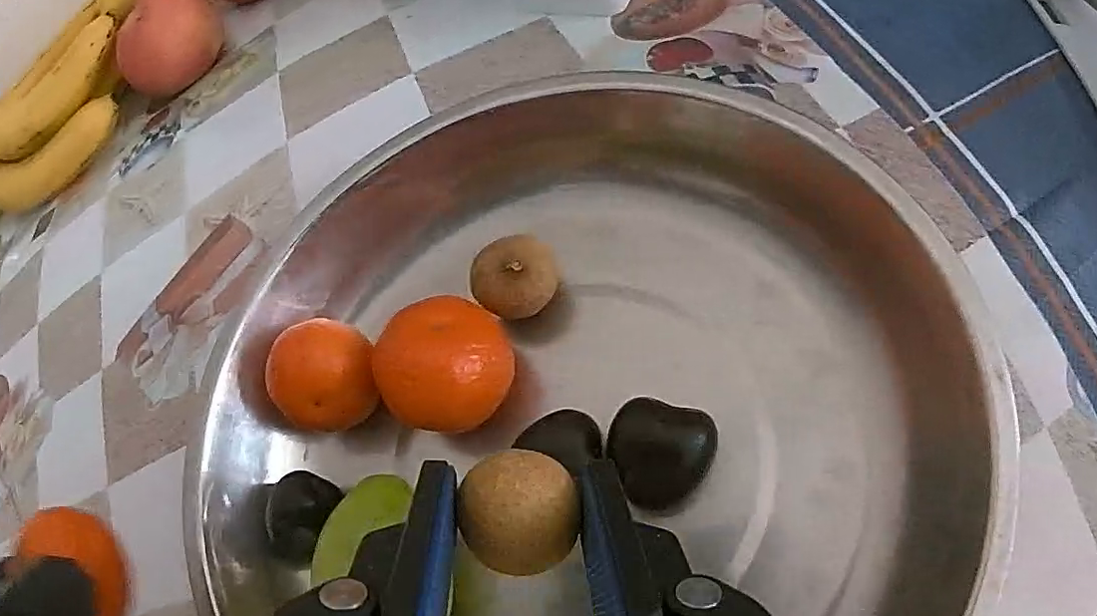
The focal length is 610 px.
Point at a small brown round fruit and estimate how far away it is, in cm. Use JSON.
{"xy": [516, 269], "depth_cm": 17.7}
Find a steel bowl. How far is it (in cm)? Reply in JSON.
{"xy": [749, 273], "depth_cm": 17.6}
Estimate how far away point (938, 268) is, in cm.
12.9
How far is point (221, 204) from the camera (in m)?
0.27
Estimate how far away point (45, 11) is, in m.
0.35
